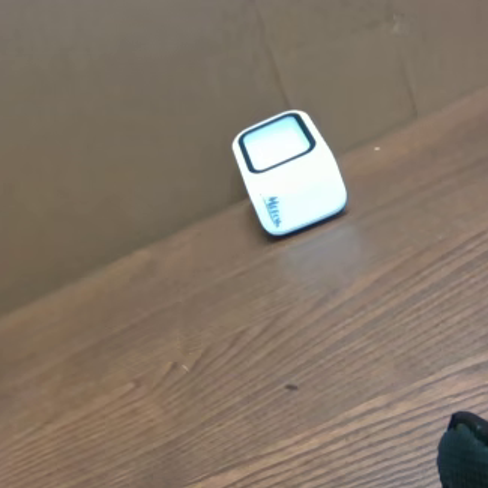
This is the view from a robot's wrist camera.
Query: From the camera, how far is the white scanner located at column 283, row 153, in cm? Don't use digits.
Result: Forty-nine centimetres.
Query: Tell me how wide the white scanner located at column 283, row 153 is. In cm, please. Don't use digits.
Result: Nine centimetres.
